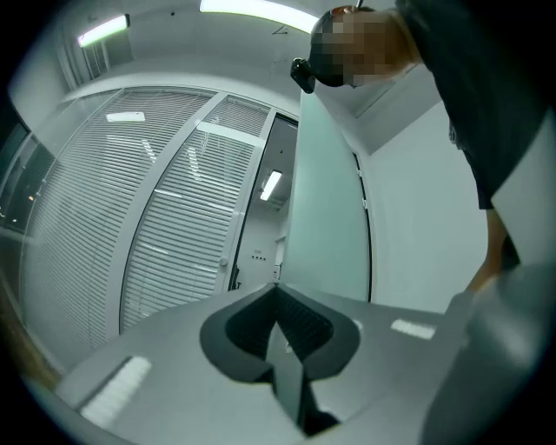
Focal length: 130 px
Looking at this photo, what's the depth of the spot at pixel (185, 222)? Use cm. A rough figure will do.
48 cm, roughly.
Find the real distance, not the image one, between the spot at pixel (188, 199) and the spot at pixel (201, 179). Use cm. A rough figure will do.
Approximately 11 cm.
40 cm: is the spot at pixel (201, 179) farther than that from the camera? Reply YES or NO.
YES
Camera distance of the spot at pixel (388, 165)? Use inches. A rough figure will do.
I'd say 37 in.
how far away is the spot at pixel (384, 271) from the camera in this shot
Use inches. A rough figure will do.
Its depth is about 29 in.
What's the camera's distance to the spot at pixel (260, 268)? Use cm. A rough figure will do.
Its depth is about 384 cm.
